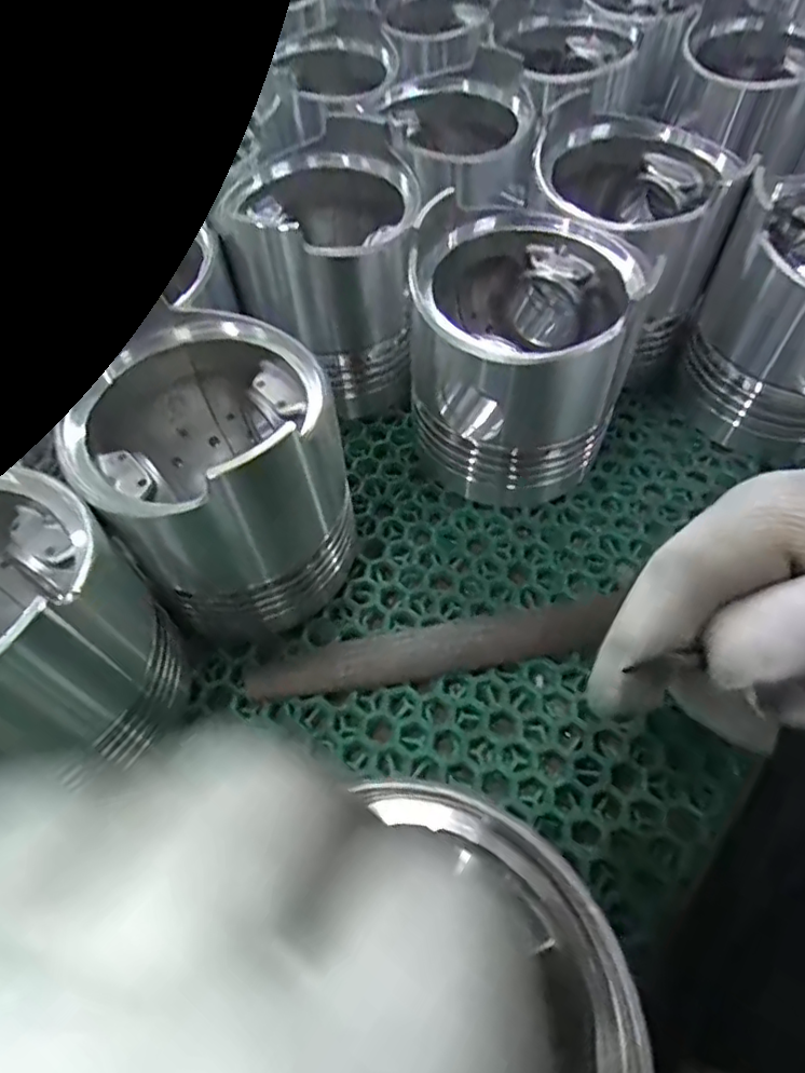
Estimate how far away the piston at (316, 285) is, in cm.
29.2
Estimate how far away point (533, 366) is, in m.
0.222
